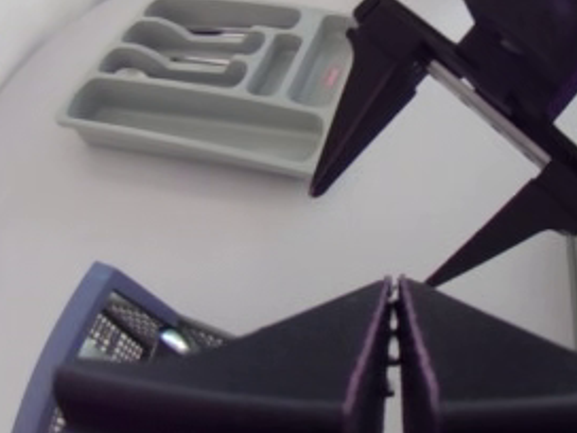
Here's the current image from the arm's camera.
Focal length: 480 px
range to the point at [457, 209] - 47.8 centimeters
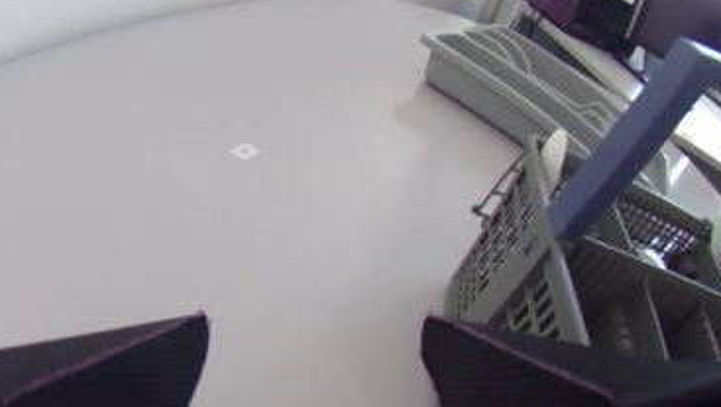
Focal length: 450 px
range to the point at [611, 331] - 19.2 centimeters
